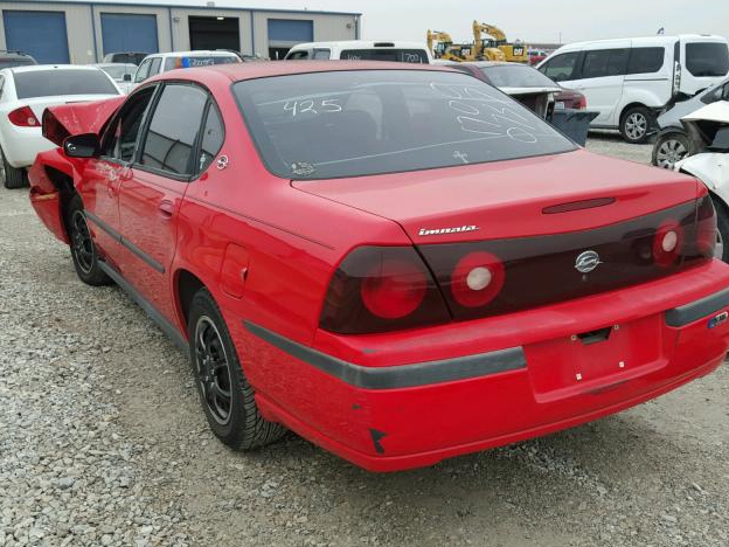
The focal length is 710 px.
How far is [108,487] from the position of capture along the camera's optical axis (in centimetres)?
270

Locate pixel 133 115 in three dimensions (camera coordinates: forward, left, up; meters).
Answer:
(3.98, 1.29, 0.89)

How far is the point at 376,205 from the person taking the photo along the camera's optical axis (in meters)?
2.15

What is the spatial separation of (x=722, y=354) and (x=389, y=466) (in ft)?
4.62

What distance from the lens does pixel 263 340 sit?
236cm

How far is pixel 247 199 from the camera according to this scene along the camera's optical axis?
251 centimetres

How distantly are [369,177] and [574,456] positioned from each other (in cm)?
141

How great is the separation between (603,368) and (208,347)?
5.18ft

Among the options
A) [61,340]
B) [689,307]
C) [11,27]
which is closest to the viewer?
[689,307]

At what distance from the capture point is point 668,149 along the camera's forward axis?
9351 millimetres

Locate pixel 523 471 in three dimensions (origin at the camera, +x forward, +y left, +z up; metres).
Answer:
(2.77, -0.62, -0.77)

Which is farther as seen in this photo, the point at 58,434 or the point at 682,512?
the point at 58,434

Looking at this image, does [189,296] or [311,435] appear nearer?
[311,435]

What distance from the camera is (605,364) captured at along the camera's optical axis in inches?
88.8

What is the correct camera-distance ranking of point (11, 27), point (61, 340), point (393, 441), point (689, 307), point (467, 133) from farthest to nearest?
point (11, 27) > point (61, 340) > point (467, 133) > point (689, 307) > point (393, 441)

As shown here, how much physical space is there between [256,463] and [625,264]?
1.61m

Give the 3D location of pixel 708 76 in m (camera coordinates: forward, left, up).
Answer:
(13.36, -6.48, 3.71)

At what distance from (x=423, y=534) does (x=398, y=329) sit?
82 cm

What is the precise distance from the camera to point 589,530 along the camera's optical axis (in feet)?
7.94

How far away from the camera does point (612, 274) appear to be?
230cm

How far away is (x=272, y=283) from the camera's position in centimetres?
226

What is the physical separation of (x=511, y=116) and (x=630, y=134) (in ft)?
38.6

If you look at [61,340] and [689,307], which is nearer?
[689,307]
